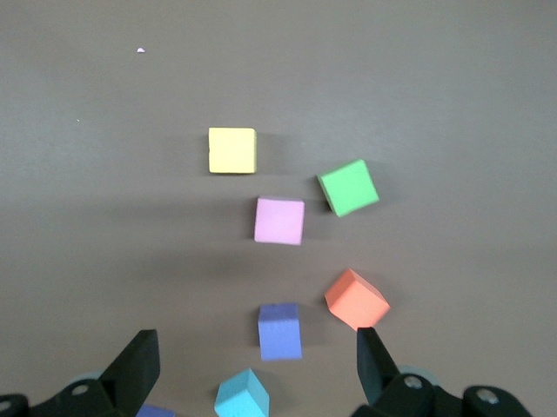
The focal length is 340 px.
The pink block seen at (279, 217) measures 0.062 m across.
To fit around the yellow foam cube, the fingers should spread 0.061 m.
Side to side, the width of the green block seen at (346, 186) is about 0.063 m.
The straight-line distance between the pink block seen at (279, 217) and the green block seen at (346, 186) is 0.099 m.
From the lens, the yellow foam cube is about 0.435 m away.
